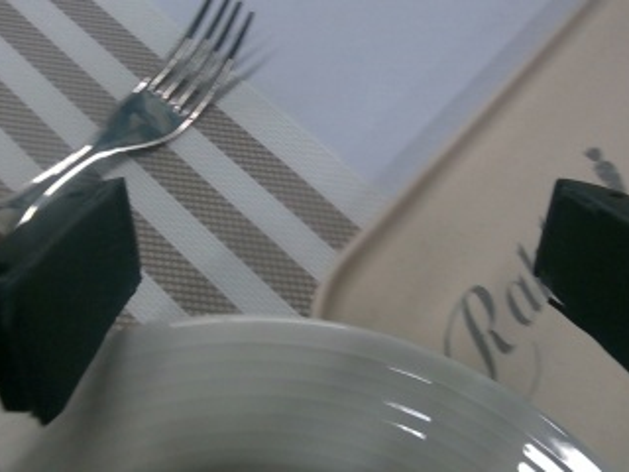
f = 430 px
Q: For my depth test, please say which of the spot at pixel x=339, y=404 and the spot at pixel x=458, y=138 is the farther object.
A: spot at pixel x=458, y=138
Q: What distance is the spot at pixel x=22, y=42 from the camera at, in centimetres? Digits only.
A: 15.3
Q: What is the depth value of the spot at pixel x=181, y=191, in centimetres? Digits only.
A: 13.9
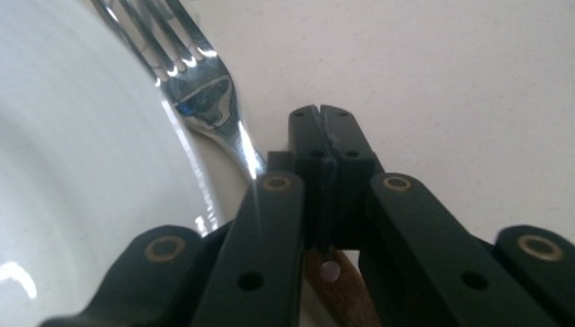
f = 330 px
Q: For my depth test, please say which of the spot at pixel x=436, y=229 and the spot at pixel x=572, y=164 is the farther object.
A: spot at pixel x=572, y=164
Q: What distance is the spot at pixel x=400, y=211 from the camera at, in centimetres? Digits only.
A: 6.9
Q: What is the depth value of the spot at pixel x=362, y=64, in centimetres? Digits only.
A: 11.7
